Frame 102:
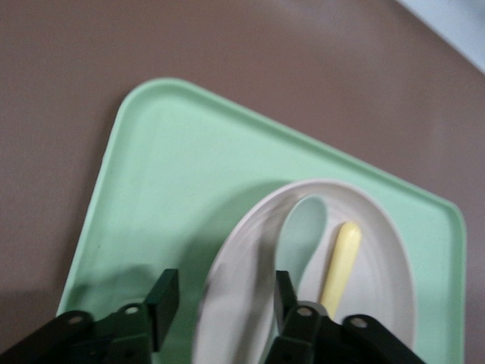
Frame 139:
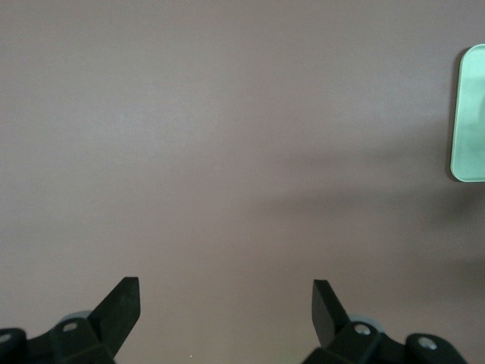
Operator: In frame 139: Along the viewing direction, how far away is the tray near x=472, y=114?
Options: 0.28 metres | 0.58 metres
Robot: 0.58 metres
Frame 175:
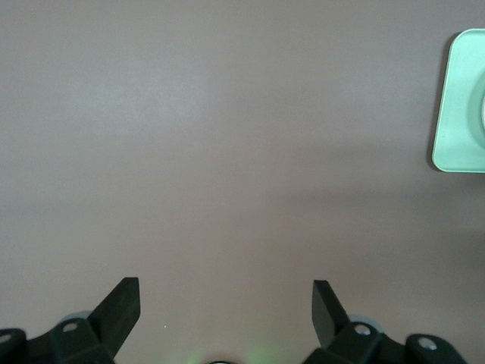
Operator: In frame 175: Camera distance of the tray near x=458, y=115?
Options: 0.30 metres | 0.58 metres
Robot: 0.58 metres
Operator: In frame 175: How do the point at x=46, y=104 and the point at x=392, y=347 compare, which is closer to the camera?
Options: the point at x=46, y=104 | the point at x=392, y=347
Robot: the point at x=392, y=347
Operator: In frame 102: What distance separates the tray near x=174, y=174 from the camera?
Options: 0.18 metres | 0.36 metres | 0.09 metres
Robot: 0.18 metres
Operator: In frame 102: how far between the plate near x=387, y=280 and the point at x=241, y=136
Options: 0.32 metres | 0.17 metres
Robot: 0.17 metres
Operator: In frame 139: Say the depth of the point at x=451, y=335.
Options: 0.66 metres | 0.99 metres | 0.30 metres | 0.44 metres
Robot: 0.66 metres
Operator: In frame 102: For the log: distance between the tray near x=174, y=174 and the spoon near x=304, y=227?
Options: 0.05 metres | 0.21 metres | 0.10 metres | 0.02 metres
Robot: 0.10 metres
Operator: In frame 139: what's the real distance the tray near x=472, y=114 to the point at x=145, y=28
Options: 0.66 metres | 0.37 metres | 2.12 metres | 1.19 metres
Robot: 0.66 metres
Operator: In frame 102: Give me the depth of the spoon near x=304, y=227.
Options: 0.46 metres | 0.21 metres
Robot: 0.21 metres
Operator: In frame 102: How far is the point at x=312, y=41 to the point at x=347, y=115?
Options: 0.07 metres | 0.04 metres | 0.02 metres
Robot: 0.07 metres
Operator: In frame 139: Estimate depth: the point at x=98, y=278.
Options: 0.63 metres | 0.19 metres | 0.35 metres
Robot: 0.63 metres
